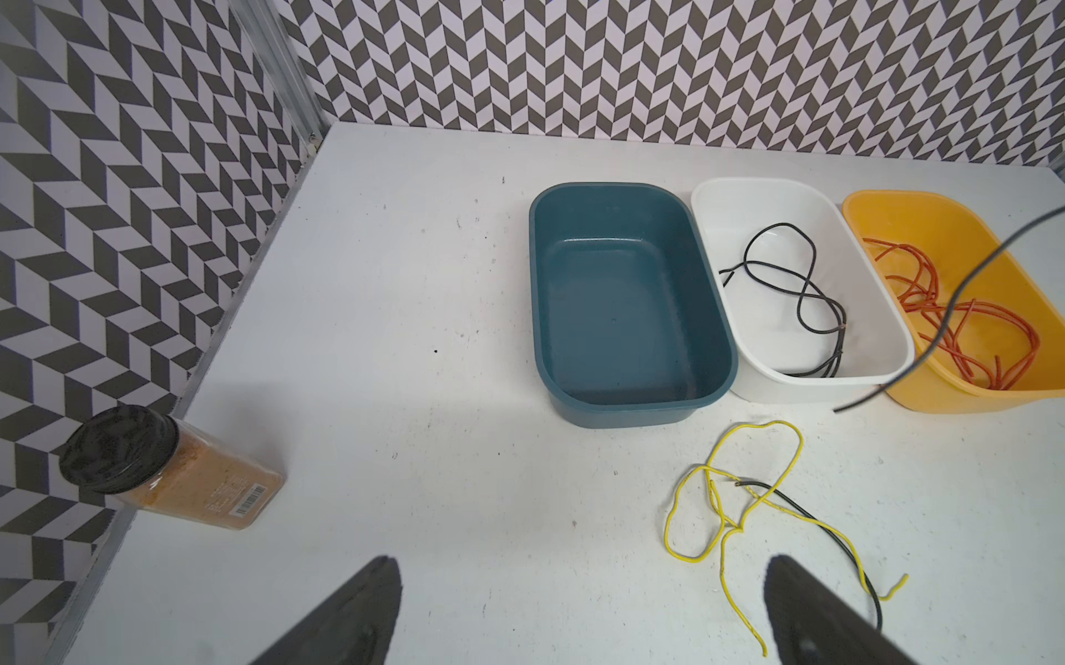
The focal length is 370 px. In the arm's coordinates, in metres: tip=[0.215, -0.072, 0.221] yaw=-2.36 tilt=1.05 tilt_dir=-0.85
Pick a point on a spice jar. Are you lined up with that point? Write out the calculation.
Spice jar: pixel (138, 455)
Where the gripper would land if lowered vertically: (535, 606)
Error right in the image ≈ -0.219 m
Error up in the image ≈ 0.063 m
Image right, in the arm's axes = (cos(yaw), sin(yaw)) = (cos(-2.36), sin(-2.36)) = (-0.710, -0.704)
Image up, in the arm's axes = (-sin(yaw), cos(yaw)) = (0.704, -0.710)
Move = error right · image right + error up · image up = -0.219 · (-0.710, -0.704) + 0.063 · (0.704, -0.710) = (0.200, 0.109) m
New position = tip + move = (0.215, -0.072) + (0.200, 0.109) = (0.415, 0.037) m
Length of the move = √(0.200² + 0.109²) = 0.228 m
Lined up (within 0.02 m)? 0.228 ≥ 0.02, so no
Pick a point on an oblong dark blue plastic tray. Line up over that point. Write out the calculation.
Oblong dark blue plastic tray: pixel (634, 342)
Where the gripper would land if lowered vertically: (535, 606)
Error right in the image ≈ 0.091 m
Error up in the image ≈ 0.212 m
Image right, in the arm's axes = (cos(yaw), sin(yaw)) = (cos(-2.36), sin(-2.36)) = (-0.710, -0.704)
Image up, in the arm's axes = (-sin(yaw), cos(yaw)) = (0.704, -0.710)
Move = error right · image right + error up · image up = 0.091 · (-0.710, -0.704) + 0.212 · (0.704, -0.710) = (0.085, -0.215) m
New position = tip + move = (0.215, -0.072) + (0.085, -0.215) = (0.300, -0.287) m
Length of the move = √(0.085² + (-0.215)²) = 0.231 m
Lined up to begin with (within 0.02 m)? 0.231 ≥ 0.02, so no
